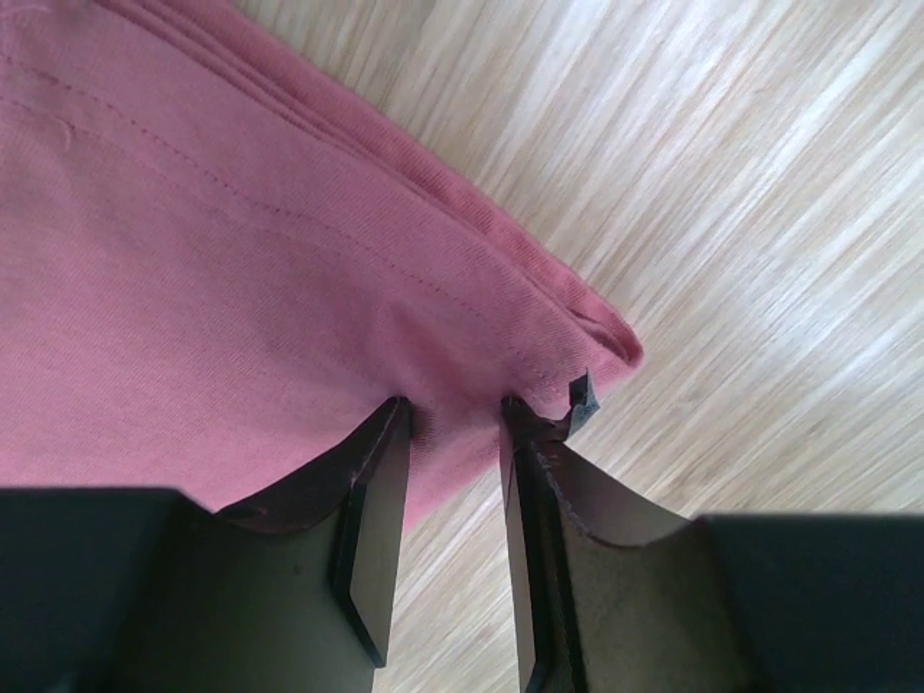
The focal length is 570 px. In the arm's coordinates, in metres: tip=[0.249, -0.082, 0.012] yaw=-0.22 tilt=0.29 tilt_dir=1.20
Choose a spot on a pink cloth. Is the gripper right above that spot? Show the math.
Pink cloth: at (238, 260)
Going straight down, the gripper lands at: (453, 410)
Offset right in the image ≈ -0.047 m
Offset up in the image ≈ 0.044 m
Image right, in the arm's axes = (cos(yaw), sin(yaw)) = (cos(-0.22), sin(-0.22)) = (0.976, -0.218)
Image up, in the arm's axes = (-sin(yaw), cos(yaw)) = (0.218, 0.976)
Move = offset right × image right + offset up × image up = -0.047 × (0.976, -0.218) + 0.044 × (0.218, 0.976) = (-0.036, 0.053) m
Goal = tip + move = (0.249, -0.082) + (-0.036, 0.053) = (0.213, -0.029) m
Distance to move = √((-0.036)² + 0.053²) = 0.064 m
Lined up (within 0.02 m)? 0.064 ≥ 0.02, so no
